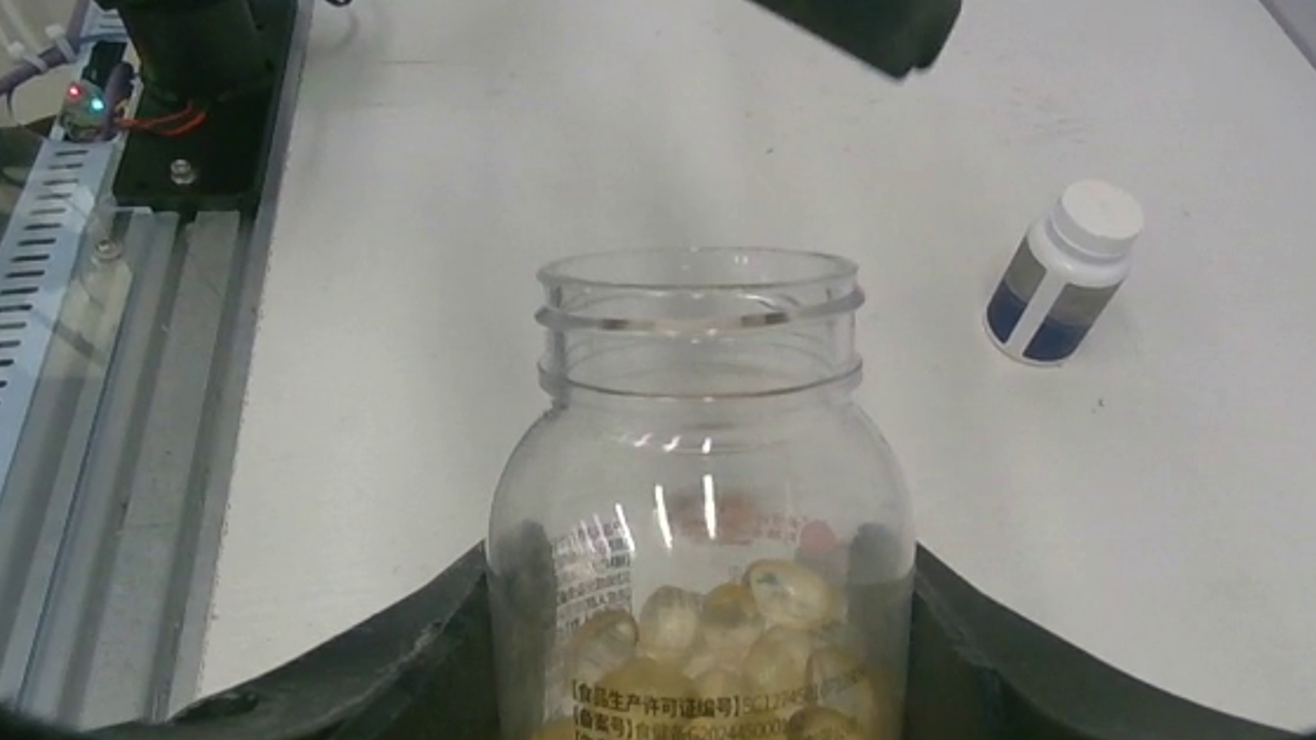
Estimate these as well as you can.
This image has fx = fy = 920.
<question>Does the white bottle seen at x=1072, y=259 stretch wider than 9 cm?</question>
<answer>Nope.</answer>
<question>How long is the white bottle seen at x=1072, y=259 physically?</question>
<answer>Approx. 9.4 cm.</answer>
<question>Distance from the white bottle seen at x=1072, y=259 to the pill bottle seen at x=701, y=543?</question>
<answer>Approx. 38.2 cm.</answer>
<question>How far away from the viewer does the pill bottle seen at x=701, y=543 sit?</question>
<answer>Approx. 8.6 cm.</answer>
